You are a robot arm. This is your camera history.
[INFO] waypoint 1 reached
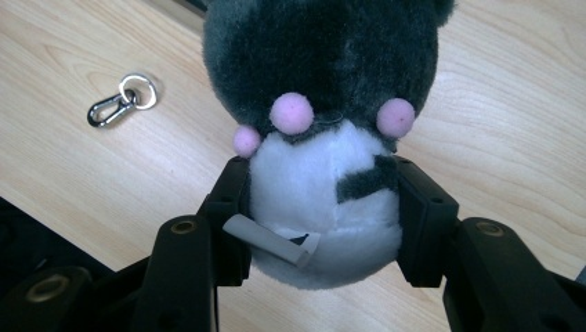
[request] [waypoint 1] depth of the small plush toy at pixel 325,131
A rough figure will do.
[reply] approx. 0.07 meters
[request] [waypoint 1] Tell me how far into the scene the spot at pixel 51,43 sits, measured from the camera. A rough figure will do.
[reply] approx. 0.26 meters
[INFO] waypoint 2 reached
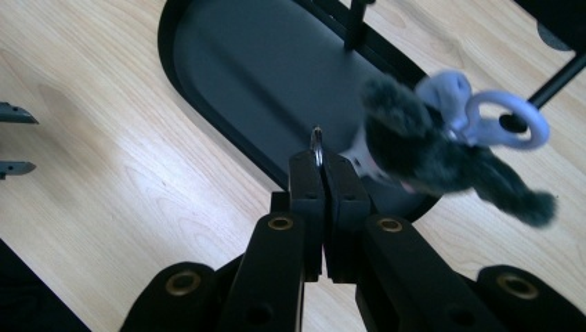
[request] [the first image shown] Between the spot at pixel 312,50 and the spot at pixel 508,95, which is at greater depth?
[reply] the spot at pixel 508,95
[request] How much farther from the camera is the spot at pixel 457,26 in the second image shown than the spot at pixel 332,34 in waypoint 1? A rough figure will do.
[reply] 0.22 meters
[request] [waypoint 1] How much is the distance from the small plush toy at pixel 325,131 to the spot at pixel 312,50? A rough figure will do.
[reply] approx. 0.02 meters
